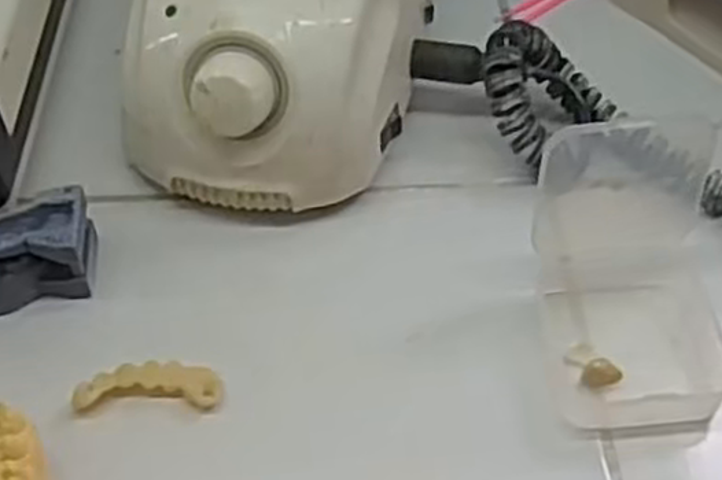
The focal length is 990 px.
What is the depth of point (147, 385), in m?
0.327
